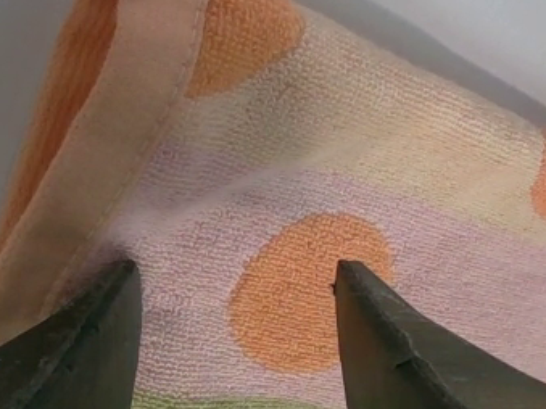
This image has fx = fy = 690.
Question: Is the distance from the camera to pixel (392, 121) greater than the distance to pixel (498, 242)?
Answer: no

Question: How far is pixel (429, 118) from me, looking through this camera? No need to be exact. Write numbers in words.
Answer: one hundred sixty-eight millimetres

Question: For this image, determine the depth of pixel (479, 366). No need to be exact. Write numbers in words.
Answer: ninety-one millimetres

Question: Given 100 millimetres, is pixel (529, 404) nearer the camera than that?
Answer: yes

